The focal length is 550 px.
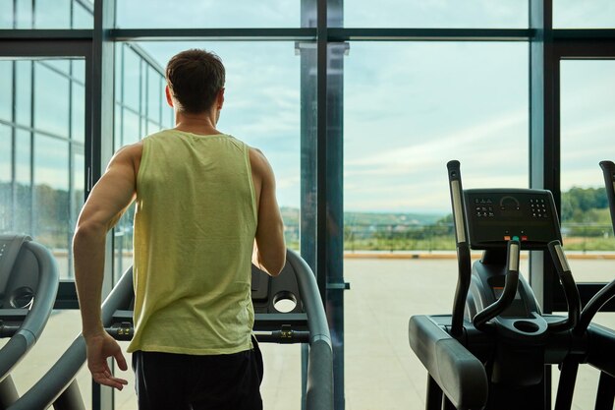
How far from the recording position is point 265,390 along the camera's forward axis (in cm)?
290

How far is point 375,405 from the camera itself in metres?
2.87

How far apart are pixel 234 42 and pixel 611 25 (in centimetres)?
197

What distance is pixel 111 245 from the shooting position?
9.27ft

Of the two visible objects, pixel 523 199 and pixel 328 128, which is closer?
pixel 523 199

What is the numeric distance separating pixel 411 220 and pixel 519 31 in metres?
1.11

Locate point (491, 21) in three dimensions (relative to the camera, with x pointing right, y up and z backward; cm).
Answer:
(96, 96, -288)

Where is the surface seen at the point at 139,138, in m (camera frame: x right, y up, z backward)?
(-0.97, 0.38, -3.17)

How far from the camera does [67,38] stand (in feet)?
9.23

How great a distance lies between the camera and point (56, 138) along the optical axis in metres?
2.99

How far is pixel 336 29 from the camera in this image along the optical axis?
2.79 metres

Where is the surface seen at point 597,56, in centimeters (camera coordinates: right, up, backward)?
(149, 76, -283)

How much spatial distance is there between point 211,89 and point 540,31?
82.1 inches

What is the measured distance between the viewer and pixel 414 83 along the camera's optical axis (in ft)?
9.75

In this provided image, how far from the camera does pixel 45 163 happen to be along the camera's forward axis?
3006mm

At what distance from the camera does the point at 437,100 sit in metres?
2.99

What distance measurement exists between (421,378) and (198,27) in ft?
7.14

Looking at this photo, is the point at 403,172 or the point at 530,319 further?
the point at 403,172

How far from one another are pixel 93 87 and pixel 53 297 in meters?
1.11

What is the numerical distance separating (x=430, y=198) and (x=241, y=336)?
1859mm

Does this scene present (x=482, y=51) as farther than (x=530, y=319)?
Yes
